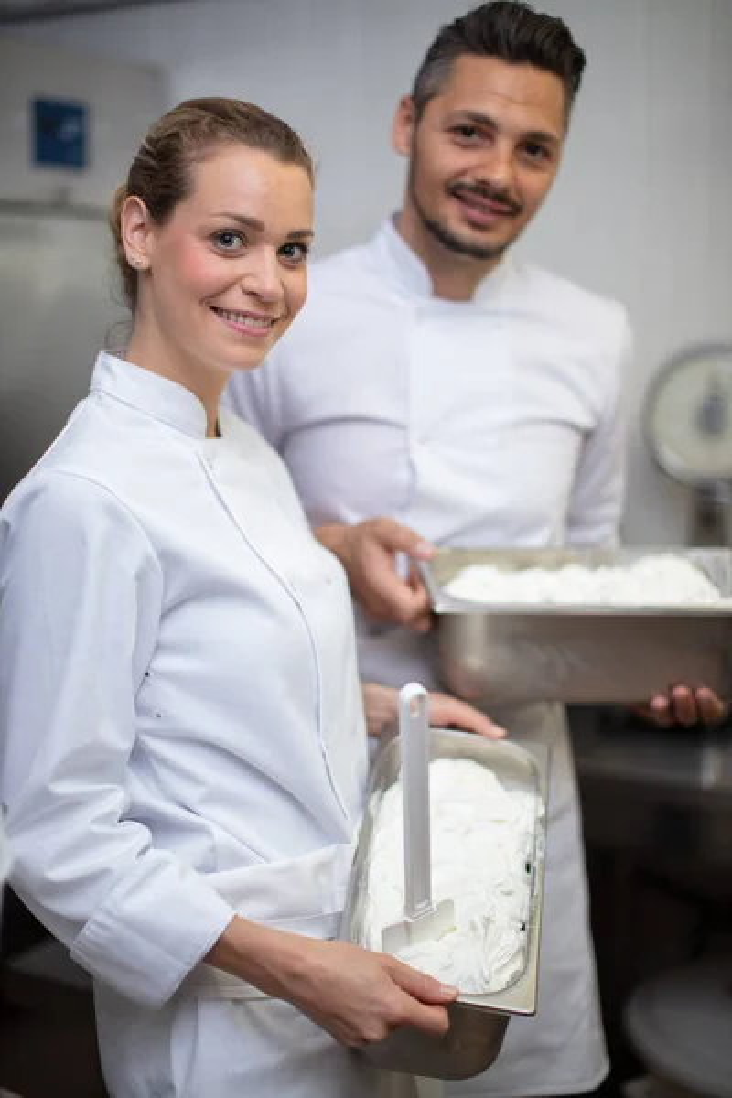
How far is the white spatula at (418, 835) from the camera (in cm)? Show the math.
Opposite edges: (416, 683), (399, 951)
Real span ≈ 22.0 cm
Span in the image = √((416 − 399)² + (951 − 683)²) = 269 px
Focal length ≈ 1190 px
Distance from the camera = focal length × real span / span in the image = 1190 × 22.0 / 269 = 97.3 cm
